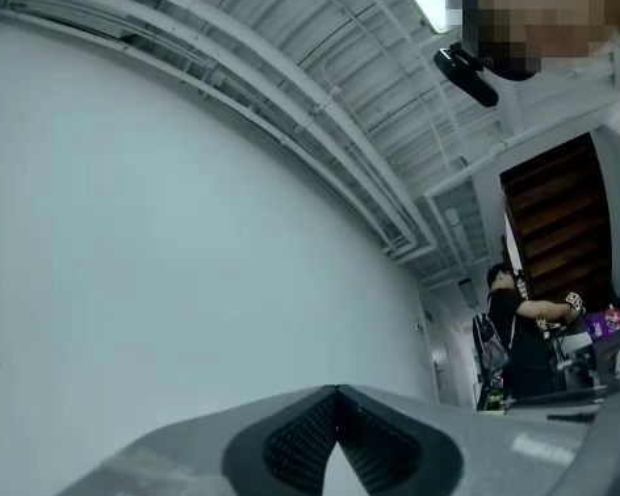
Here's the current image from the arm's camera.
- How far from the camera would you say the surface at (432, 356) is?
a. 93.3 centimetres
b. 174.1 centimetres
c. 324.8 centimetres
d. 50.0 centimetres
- b
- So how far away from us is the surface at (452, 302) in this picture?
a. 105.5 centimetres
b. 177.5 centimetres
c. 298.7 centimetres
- c
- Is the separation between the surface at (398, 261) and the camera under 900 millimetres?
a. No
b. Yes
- a
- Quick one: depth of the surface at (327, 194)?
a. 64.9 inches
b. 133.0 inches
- a
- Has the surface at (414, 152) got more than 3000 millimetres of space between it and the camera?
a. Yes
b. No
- b
